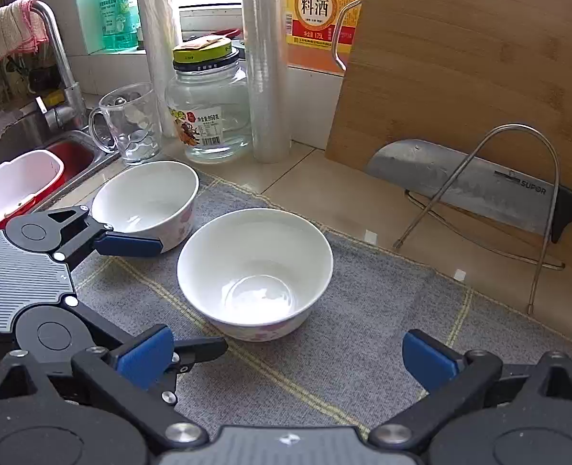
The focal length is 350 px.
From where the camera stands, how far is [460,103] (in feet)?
0.856

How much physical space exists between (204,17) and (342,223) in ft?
1.660

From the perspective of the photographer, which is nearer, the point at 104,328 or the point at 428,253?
the point at 104,328

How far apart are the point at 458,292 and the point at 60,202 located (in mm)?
490

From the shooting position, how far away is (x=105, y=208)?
1.080ft

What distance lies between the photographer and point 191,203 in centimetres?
31.3

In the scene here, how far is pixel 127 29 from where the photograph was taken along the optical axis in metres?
0.599

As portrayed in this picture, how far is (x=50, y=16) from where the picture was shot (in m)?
0.443

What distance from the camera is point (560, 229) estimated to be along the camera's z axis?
0.749 feet

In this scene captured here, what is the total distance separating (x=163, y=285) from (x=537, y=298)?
0.352m

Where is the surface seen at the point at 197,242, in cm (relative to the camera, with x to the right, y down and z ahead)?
(-7.0, 0.7, 27.5)

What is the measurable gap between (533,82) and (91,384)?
1.086ft

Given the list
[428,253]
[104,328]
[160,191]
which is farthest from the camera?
[160,191]

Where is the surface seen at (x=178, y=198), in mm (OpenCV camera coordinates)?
(-114, -37, 364)

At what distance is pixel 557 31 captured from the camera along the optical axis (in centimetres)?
19.2

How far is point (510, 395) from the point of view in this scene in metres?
0.069

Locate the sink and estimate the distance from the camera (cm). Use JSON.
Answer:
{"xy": [77, 154], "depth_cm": 53.5}

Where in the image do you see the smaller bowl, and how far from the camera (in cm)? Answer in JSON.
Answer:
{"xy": [148, 204], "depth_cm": 37.1}

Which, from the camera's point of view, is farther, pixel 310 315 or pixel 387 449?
pixel 310 315
